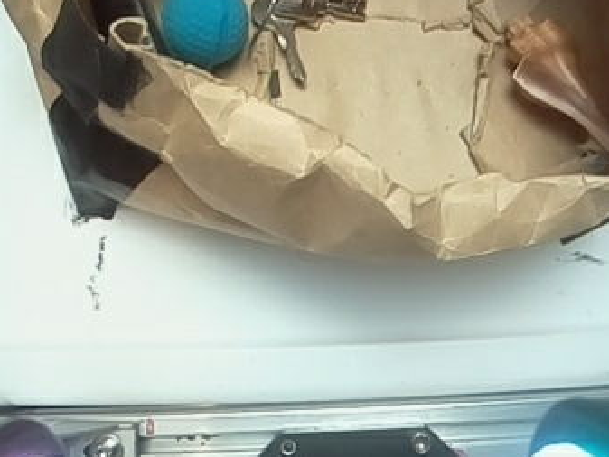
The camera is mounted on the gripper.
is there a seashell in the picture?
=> yes, there is.
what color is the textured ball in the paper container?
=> the textured ball is blue.
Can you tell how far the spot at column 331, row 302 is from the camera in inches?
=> Roughly 11.6 inches
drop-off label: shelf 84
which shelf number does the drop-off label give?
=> the label says shelf 84.
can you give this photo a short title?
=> odds and ends in crumpled brown paper
